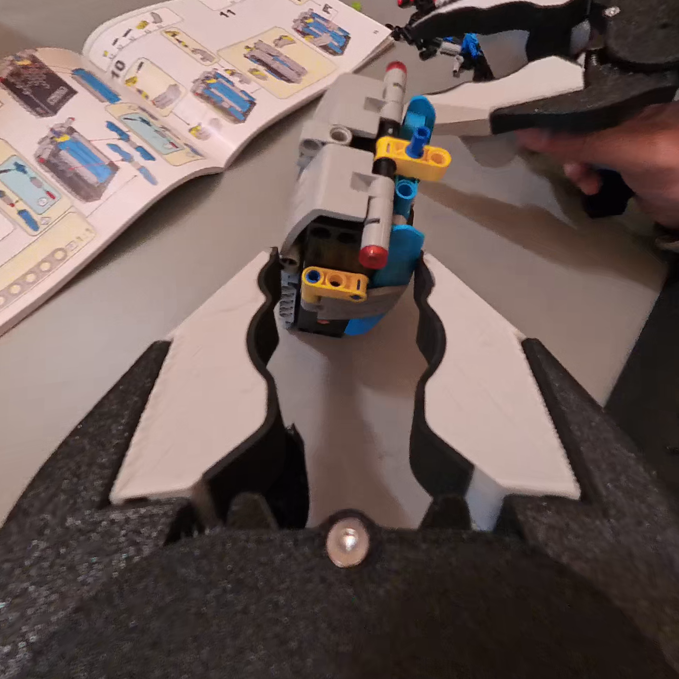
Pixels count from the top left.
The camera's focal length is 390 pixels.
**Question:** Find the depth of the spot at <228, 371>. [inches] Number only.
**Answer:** 3.3

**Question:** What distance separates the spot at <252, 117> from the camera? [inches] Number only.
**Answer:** 9.0

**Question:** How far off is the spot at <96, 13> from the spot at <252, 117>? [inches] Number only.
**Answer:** 5.9

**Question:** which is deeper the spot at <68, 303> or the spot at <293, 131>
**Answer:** spot at <293, 131>

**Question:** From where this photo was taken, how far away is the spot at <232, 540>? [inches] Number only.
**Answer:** 2.2

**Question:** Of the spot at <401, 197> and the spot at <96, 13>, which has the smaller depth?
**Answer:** spot at <401, 197>

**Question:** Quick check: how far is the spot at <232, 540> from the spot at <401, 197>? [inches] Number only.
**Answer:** 3.9

